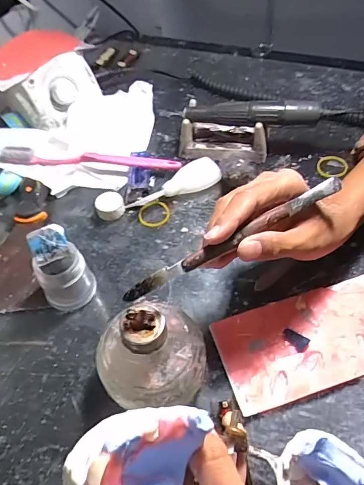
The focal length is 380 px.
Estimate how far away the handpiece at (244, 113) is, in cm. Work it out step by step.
Opposite edges: (183, 112), (321, 112)
Physical span across the line of sight ≈ 15.2 cm
Span in the image = 321 - 183 = 138 px
Depth = focal length · physical span / span in the image = 380 · 15.2 / 138 = 41.9 cm
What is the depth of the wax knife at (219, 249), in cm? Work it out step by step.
Opposite edges: (122, 300), (341, 181)
Physical span across the line of sight ≈ 16.3 cm
Span in the image = √((341 - 122)² + (300 - 181)²) = 249 px
Depth = focal length · physical span / span in the image = 380 · 16.3 / 249 = 24.9 cm
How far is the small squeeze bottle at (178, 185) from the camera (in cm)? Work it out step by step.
Opposite edges: (125, 208), (216, 163)
Physical span across the line of sight ≈ 10.8 cm
Span in the image = √((216 - 125)² + (208 - 163)²) = 102 px
Depth = focal length · physical span / span in the image = 380 · 10.8 / 102 = 40.2 cm
